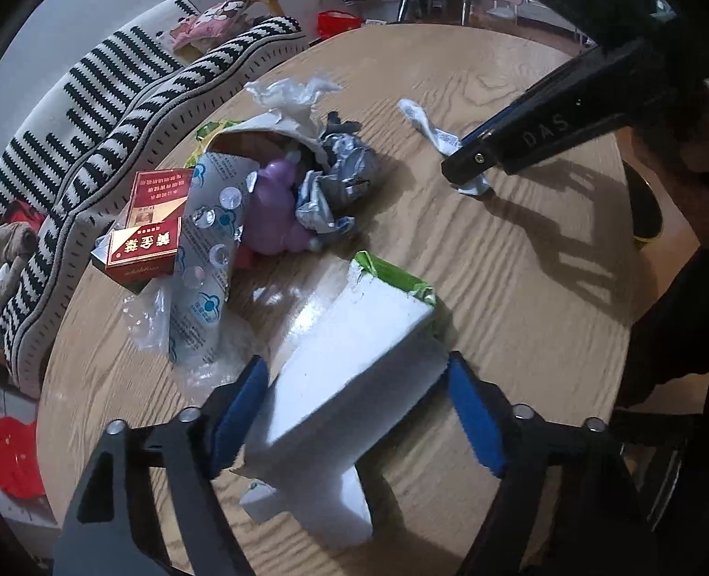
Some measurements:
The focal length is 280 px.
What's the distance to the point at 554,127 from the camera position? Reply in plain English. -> Roughly 60 millimetres.
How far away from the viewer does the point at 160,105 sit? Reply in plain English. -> Close to 537 millimetres.
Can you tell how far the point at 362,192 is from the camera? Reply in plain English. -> It's roughly 167 millimetres from the lens.
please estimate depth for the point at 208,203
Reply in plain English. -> It's roughly 121 millimetres from the lens.
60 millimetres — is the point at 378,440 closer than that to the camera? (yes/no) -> no
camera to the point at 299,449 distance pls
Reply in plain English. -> The point at 299,449 sits about 103 millimetres away.
